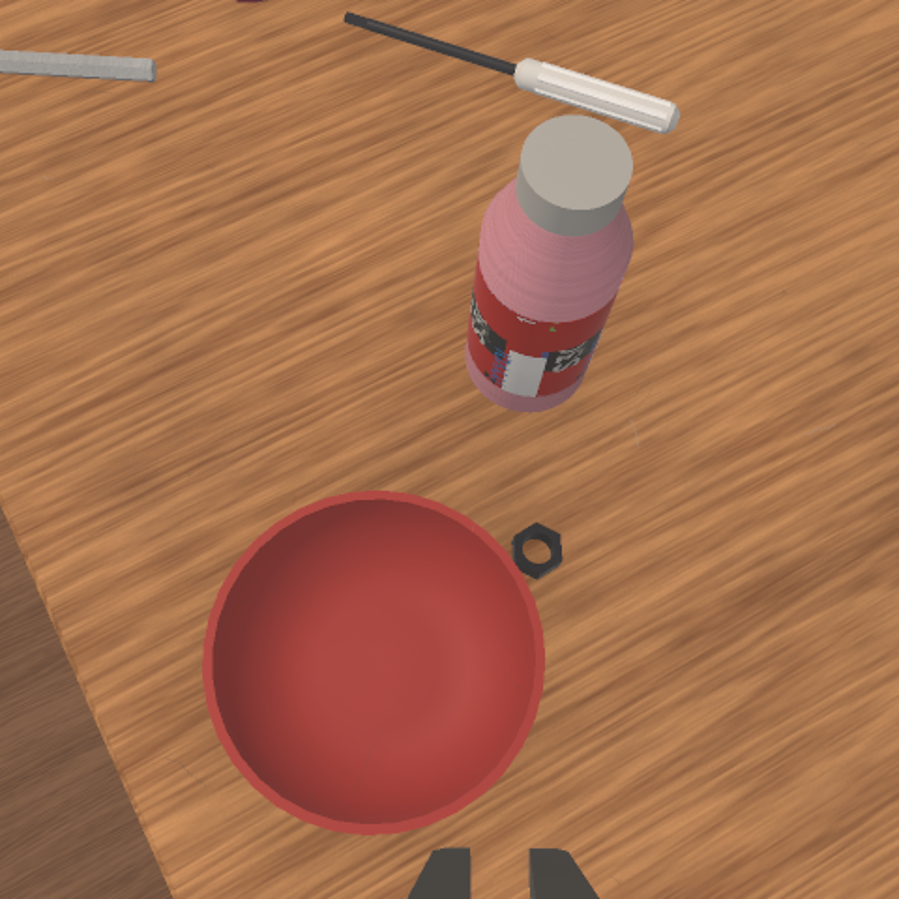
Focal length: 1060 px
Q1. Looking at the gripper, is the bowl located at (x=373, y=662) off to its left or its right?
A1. left

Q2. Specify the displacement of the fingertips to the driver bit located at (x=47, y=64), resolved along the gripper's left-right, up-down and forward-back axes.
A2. left by 17.1 centimeters, up by 13.8 centimeters and forward by 32.0 centimeters

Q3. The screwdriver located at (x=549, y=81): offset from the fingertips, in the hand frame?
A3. right by 3.0 centimeters, up by 13.1 centimeters and forward by 32.3 centimeters

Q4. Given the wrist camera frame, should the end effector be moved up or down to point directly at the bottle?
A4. up

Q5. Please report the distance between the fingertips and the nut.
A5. roughly 22.7 centimeters

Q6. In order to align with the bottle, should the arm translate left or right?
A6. right

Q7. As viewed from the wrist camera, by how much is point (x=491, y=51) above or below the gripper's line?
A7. up by 14.5 centimeters

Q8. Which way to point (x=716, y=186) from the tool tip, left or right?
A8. right

